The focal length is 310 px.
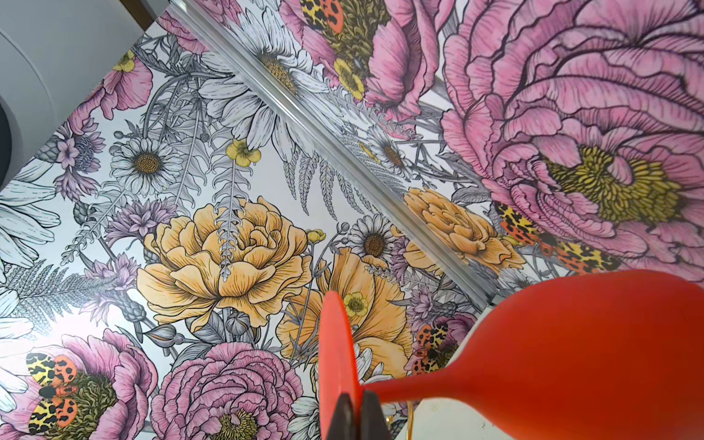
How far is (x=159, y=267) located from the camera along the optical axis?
2.140 feet

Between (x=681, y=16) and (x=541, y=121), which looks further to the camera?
(x=541, y=121)

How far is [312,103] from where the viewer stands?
2.094 ft

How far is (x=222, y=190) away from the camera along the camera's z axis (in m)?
0.675

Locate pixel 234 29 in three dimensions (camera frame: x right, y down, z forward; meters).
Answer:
(-0.231, -0.349, 0.626)

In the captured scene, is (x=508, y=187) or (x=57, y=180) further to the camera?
(x=57, y=180)

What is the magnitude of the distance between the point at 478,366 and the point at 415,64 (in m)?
0.296

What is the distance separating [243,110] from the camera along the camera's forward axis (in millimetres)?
683

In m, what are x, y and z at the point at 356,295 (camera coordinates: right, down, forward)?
(0.011, 0.173, 0.734)

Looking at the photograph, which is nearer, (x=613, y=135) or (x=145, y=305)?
(x=613, y=135)

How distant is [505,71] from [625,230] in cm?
18.8

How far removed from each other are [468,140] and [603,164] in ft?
0.452

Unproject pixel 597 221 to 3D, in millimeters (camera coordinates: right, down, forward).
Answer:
(251, 2, 308)

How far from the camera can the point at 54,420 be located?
2.023 ft

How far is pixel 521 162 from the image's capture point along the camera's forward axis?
12.80 inches

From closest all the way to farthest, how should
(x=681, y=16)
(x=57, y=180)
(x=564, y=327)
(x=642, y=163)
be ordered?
(x=564, y=327) → (x=681, y=16) → (x=642, y=163) → (x=57, y=180)

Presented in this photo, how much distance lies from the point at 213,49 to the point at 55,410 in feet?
2.506

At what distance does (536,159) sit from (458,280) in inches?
20.45

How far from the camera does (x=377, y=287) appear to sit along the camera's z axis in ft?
2.443

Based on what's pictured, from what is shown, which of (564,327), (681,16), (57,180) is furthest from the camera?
(57,180)

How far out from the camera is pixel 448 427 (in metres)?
0.597

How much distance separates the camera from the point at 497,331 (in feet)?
0.427

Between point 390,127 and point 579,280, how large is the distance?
1.239 feet
